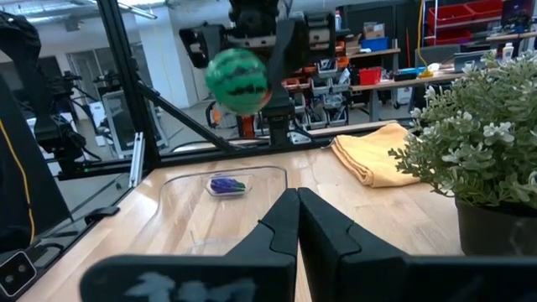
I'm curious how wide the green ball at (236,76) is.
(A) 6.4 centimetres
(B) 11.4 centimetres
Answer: A
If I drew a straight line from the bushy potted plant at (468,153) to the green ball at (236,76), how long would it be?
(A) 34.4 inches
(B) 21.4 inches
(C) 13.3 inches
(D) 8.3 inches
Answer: D
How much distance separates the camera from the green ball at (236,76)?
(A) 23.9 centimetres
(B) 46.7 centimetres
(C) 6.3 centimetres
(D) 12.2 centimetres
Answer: A
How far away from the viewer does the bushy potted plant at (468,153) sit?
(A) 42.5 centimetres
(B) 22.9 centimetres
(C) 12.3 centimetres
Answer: B
